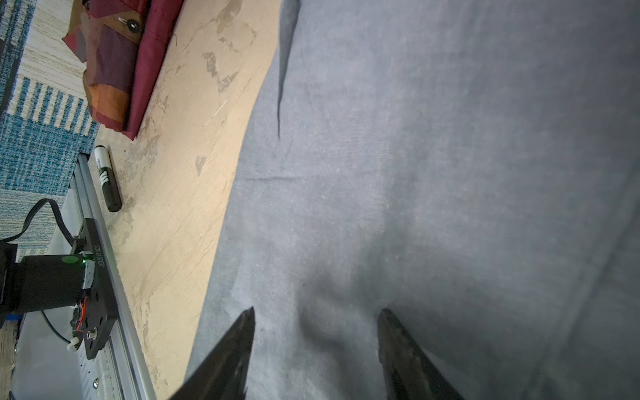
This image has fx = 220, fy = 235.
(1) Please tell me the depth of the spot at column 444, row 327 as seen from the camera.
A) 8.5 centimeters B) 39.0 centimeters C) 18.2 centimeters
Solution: A) 8.5 centimeters
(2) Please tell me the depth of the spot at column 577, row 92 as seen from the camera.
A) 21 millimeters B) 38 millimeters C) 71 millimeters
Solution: C) 71 millimeters
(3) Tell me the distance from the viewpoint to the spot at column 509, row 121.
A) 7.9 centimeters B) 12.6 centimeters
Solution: A) 7.9 centimeters
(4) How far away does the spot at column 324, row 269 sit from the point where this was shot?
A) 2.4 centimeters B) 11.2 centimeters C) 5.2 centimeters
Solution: B) 11.2 centimeters
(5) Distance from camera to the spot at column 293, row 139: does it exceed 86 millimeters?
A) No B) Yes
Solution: B) Yes
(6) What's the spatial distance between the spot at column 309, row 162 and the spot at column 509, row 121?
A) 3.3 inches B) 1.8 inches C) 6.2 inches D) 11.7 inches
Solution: A) 3.3 inches
